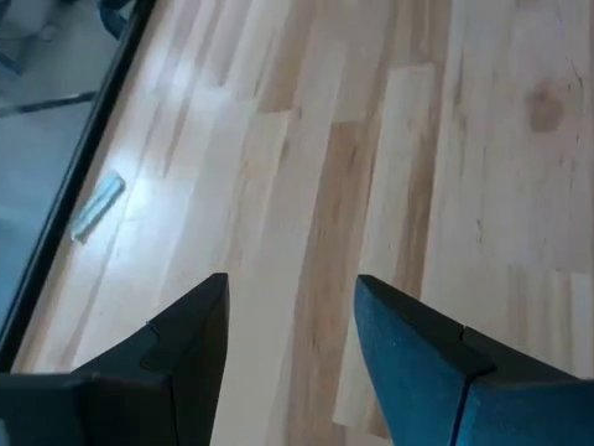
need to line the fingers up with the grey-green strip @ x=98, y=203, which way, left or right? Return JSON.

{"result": "left"}

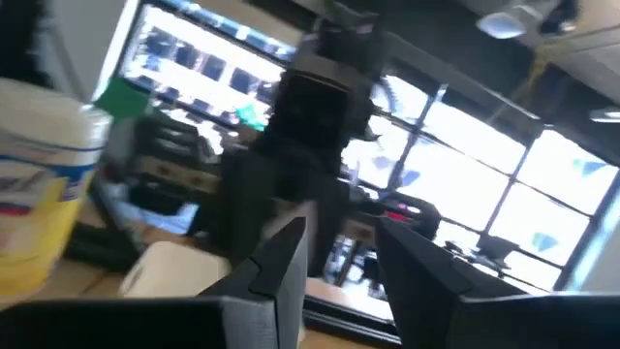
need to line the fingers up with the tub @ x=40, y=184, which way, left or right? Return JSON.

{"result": "left"}

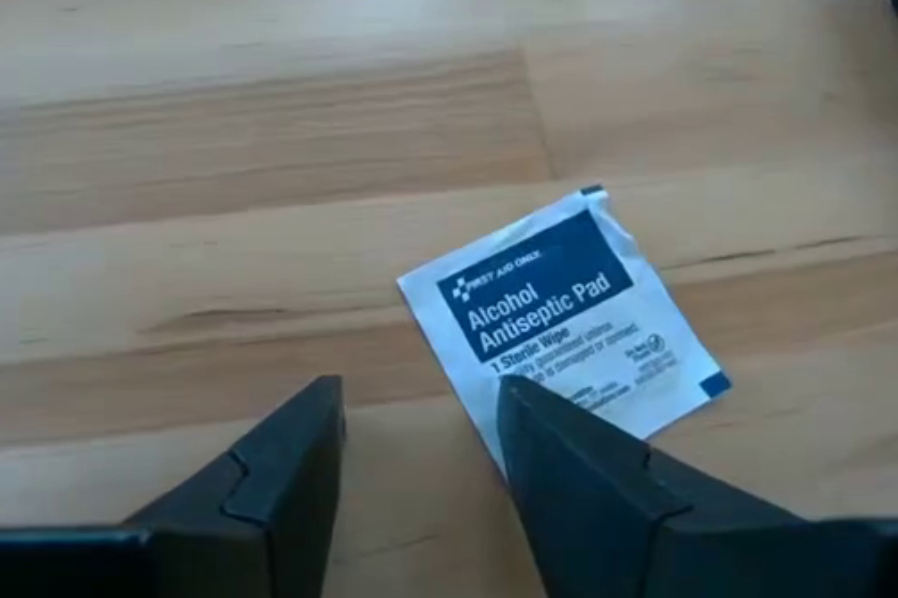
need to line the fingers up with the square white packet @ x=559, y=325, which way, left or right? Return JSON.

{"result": "right"}

